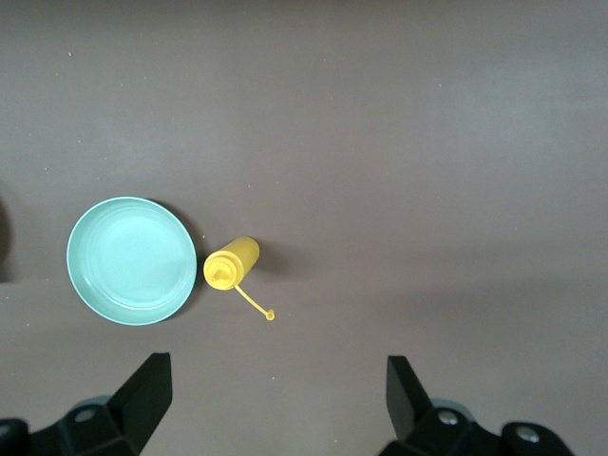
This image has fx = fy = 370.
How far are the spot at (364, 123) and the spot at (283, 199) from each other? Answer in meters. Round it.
0.17 meters.
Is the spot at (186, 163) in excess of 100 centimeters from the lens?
Nope.
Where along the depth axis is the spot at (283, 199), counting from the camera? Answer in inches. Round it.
22 inches.
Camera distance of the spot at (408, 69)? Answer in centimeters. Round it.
53 centimeters.
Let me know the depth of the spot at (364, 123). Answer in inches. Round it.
21 inches.
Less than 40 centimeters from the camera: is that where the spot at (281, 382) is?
Nope.
